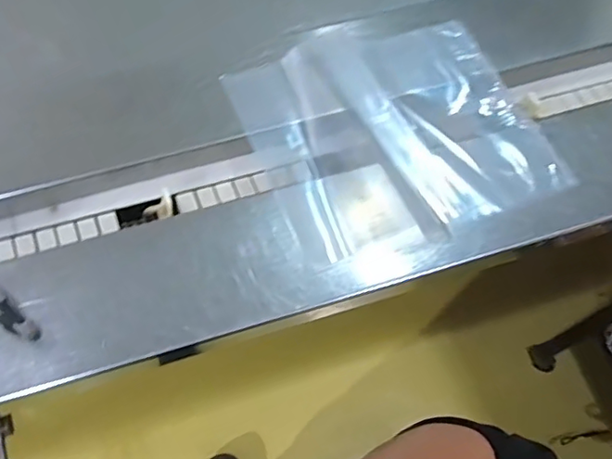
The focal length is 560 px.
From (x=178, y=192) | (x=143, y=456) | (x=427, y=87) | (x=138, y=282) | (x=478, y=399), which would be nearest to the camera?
(x=138, y=282)

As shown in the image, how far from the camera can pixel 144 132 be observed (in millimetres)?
1246

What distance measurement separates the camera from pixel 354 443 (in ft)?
4.687

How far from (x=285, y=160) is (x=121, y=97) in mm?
652

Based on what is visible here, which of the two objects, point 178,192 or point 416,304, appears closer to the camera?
point 178,192

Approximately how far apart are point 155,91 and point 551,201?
33.42 inches

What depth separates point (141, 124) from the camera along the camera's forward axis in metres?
1.240

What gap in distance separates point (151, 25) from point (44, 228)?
0.703 meters

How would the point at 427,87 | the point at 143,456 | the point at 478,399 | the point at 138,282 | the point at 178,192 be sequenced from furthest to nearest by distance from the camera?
the point at 478,399 → the point at 143,456 → the point at 427,87 → the point at 178,192 → the point at 138,282

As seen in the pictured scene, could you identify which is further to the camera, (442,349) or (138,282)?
(442,349)

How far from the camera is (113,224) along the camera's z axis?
2.196 ft

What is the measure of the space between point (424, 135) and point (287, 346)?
35.10 inches

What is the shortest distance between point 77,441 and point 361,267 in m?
1.064

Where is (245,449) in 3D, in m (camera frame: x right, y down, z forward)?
(-0.149, 0.548, 1.326)

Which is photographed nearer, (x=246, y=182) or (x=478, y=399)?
(x=246, y=182)

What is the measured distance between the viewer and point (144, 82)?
1.224m

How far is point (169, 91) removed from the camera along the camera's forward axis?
49.19 inches

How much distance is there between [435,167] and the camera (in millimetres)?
709

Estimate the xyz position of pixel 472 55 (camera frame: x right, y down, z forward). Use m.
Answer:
(0.216, -0.228, 0.842)

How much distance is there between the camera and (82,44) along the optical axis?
1.179 m

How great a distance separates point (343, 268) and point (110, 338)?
273mm

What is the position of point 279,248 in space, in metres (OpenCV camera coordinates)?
(-0.032, 0.024, 0.641)

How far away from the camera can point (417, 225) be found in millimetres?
691
